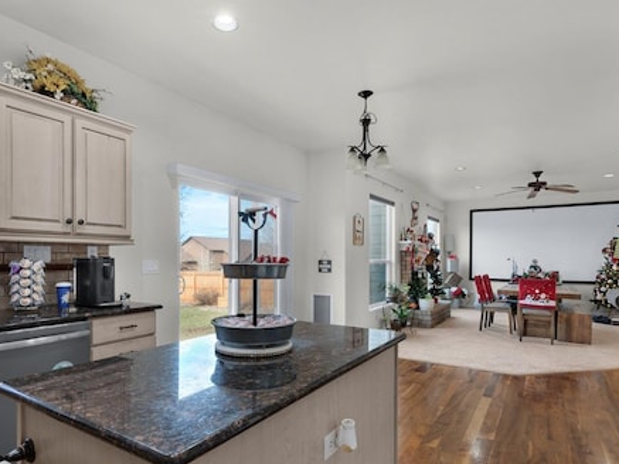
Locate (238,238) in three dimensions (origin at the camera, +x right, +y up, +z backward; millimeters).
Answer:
(-759, -78, -4304)

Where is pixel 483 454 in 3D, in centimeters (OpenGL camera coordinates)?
(111, -143, -255)

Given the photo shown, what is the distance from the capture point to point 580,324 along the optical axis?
587 cm

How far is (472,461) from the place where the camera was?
2.46m

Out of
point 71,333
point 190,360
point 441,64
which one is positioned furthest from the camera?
point 441,64

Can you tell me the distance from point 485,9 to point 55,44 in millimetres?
2737

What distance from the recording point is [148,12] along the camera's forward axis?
2.46 meters

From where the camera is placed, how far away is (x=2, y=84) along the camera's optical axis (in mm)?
2192

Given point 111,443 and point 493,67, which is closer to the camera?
point 111,443

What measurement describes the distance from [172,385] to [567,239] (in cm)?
1009

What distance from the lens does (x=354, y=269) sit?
5534 mm

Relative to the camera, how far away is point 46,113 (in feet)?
7.88

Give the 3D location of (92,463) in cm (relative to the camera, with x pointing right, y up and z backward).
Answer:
(-49, -52, -86)

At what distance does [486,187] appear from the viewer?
839cm

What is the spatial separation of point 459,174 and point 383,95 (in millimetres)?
3973

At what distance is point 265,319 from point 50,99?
2.00 m

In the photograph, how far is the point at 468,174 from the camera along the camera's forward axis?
23.6 feet

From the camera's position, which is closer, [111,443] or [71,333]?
[111,443]

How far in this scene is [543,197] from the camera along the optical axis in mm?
9223

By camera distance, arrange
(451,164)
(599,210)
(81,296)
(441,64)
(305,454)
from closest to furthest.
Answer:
1. (305,454)
2. (81,296)
3. (441,64)
4. (451,164)
5. (599,210)

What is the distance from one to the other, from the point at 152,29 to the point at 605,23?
2.82 meters

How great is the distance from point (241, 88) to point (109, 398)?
304 cm
